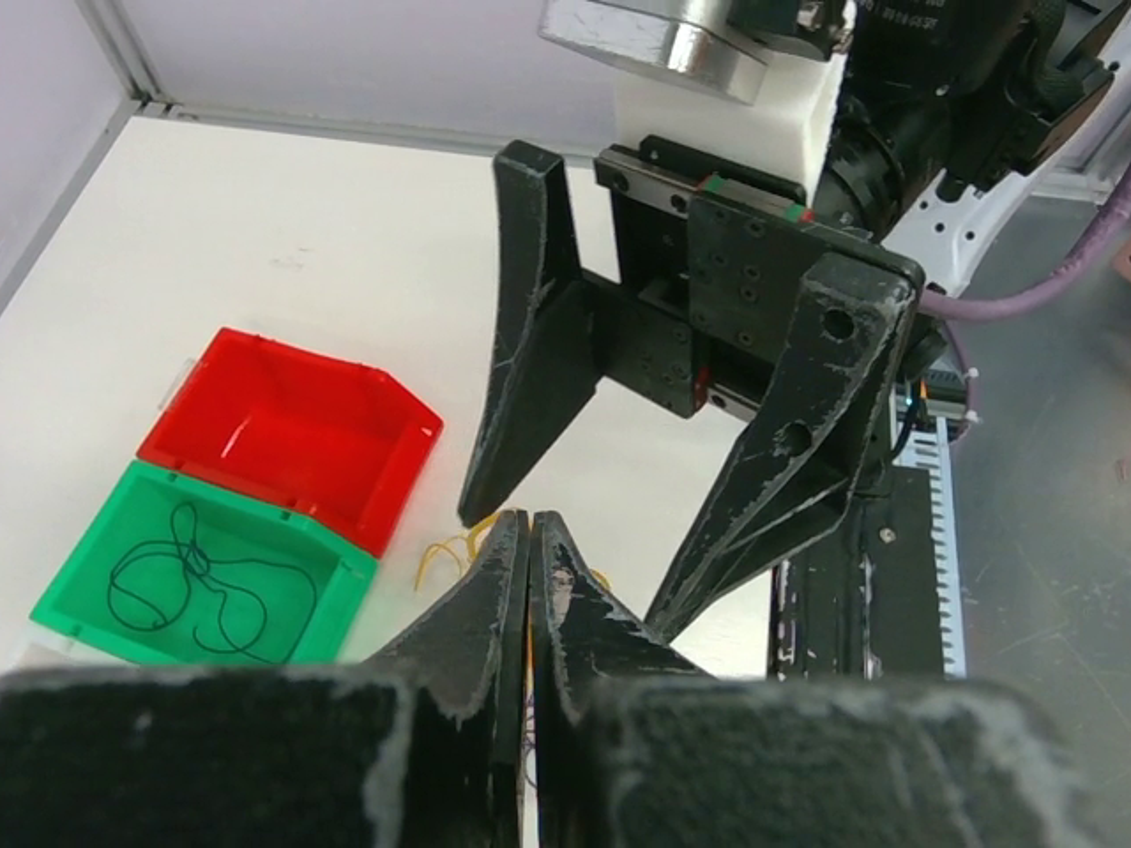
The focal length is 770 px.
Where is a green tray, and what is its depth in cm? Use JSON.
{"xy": [244, 599], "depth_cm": 55.2}
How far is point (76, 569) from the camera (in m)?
0.490
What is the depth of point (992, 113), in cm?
26.1
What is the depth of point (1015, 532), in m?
0.573
